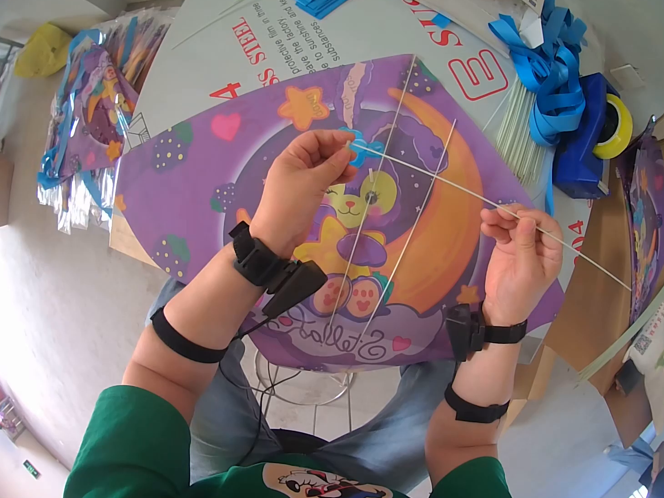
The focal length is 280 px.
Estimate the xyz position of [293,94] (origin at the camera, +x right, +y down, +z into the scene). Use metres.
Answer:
(-0.050, -0.198, 0.317)

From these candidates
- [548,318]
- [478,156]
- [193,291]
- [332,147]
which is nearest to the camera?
[193,291]

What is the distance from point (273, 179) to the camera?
256mm

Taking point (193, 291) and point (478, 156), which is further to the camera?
point (478, 156)

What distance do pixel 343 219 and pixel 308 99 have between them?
163 mm

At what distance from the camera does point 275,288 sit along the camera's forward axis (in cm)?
26.6

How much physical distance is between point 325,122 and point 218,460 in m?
0.527

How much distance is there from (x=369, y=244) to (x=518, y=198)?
222mm

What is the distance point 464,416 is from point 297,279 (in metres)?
0.266

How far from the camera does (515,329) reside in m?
0.244

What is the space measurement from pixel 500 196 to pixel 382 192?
0.168 metres

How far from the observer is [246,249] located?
0.245 meters

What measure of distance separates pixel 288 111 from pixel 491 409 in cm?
45.1

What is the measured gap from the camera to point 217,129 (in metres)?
0.327

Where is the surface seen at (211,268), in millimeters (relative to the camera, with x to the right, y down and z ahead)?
(-116, 19, 251)

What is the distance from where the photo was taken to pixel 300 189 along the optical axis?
0.811ft

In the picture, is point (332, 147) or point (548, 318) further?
point (548, 318)

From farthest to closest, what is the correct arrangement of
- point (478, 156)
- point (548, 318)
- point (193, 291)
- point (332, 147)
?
1. point (548, 318)
2. point (478, 156)
3. point (332, 147)
4. point (193, 291)

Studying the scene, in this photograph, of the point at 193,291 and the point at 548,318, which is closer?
the point at 193,291

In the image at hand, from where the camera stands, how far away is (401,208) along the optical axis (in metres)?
0.350

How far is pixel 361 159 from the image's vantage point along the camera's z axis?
0.332 m

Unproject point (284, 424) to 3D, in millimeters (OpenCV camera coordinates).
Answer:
(-197, 712, 965)

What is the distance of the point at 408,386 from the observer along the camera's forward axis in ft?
1.416
